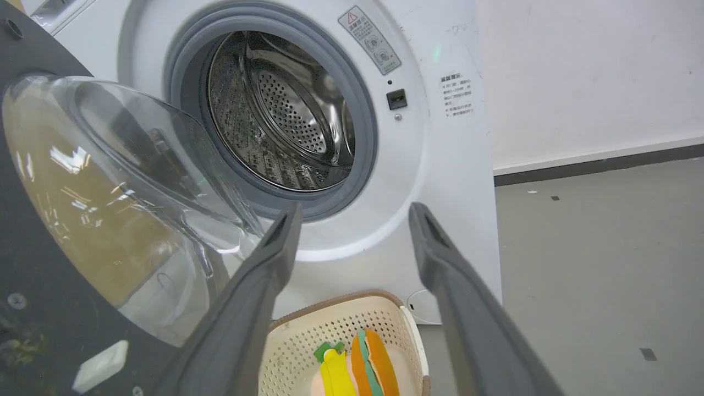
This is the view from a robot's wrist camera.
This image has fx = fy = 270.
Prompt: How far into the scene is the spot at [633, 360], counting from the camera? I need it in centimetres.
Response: approx. 40.5cm

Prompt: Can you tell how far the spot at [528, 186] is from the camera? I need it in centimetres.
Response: approx. 84.0cm

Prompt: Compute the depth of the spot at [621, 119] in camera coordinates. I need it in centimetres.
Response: approx. 69.3cm

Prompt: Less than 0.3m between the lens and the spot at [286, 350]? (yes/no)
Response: no

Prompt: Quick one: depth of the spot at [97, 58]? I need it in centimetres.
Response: approx. 38.3cm

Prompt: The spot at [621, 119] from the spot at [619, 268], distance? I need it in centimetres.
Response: approx. 42.7cm

